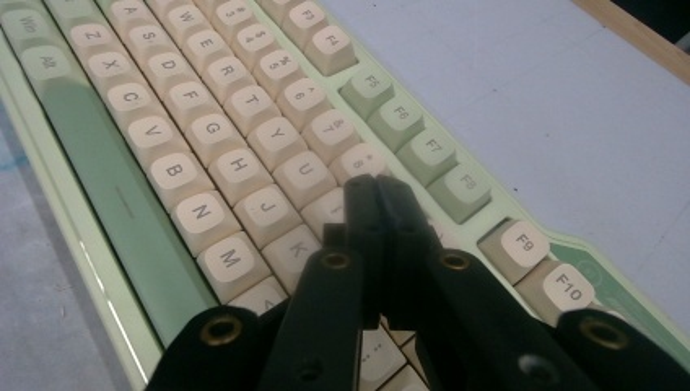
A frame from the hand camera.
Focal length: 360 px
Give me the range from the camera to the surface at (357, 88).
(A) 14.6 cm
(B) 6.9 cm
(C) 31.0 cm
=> (A)
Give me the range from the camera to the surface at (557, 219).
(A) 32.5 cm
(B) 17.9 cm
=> (B)
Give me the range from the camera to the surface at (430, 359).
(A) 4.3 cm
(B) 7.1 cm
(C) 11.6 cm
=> (B)
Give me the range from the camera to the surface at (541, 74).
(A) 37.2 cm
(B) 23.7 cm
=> (B)
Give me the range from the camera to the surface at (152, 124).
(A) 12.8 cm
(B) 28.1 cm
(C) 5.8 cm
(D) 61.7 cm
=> (A)
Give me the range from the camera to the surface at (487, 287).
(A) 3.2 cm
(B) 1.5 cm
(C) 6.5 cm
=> (C)
